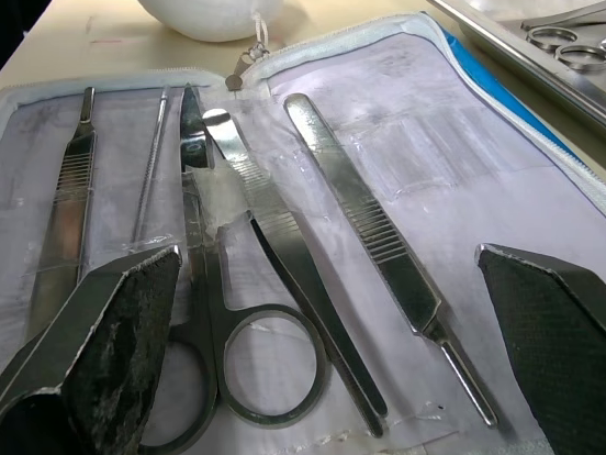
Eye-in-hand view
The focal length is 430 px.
Looking at this photo, what's the depth of the pack at (397, 147) (centimetres)?
=> The pack at (397, 147) appears at a camera distance of 12.9 cm.
Report the depth value at the point at (552, 2). (Unit: centimetres)
=> From the viewpoint of this photo, the point at (552, 2) is 21.1 cm away.
How far off is the pack at (397, 147) from the point at (495, 56) (centimetres)?
=> The pack at (397, 147) lies at a distance from the point at (495, 56) of about 7.7 cm.
What's the 3D distance the point at (107, 55) to the point at (113, 191) (centimetres)?
=> The segment joining the point at (107, 55) and the point at (113, 191) has a length of 10.2 cm.
